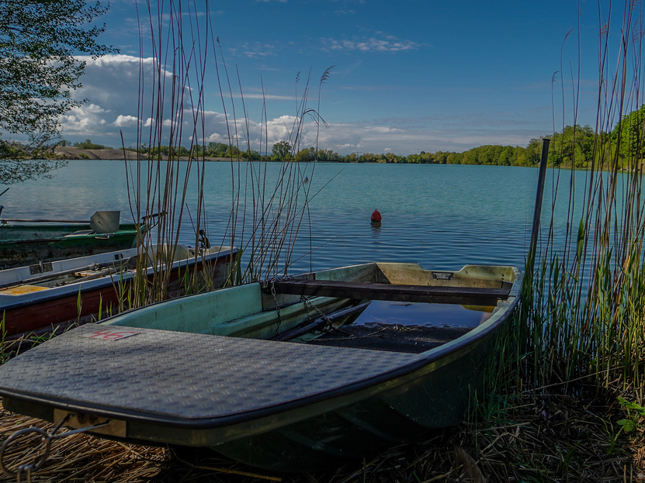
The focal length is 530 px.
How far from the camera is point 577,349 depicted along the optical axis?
2977 millimetres

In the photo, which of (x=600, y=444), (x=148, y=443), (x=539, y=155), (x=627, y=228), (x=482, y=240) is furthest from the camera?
(x=482, y=240)

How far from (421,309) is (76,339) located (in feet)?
13.6

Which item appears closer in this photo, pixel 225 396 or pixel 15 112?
pixel 225 396

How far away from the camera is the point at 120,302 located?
3.61 metres

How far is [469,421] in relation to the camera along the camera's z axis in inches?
94.8

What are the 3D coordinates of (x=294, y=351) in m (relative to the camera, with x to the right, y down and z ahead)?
(-0.08, 0.37, 1.93)

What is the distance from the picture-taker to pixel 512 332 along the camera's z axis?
2.96 metres

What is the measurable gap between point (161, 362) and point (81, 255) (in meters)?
5.13

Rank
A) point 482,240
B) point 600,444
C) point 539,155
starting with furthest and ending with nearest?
point 482,240 > point 539,155 > point 600,444

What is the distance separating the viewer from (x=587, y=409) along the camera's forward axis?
2.66 metres

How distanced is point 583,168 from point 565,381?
6.14 feet

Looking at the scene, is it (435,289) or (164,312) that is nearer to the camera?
(164,312)

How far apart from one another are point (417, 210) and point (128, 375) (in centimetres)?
1709

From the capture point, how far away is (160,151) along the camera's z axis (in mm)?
3866

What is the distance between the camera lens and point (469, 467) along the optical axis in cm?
207

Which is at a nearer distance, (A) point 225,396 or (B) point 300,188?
(A) point 225,396

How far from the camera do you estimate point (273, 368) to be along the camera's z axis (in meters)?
1.76

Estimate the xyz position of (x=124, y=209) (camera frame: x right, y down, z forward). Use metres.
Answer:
(-7.00, -1.28, 19.92)

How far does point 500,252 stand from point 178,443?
10.4 metres

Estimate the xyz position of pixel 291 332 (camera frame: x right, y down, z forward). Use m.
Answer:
(-0.18, 0.58, 3.61)

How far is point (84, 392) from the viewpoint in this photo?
155 centimetres

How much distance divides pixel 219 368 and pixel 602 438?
1.79m
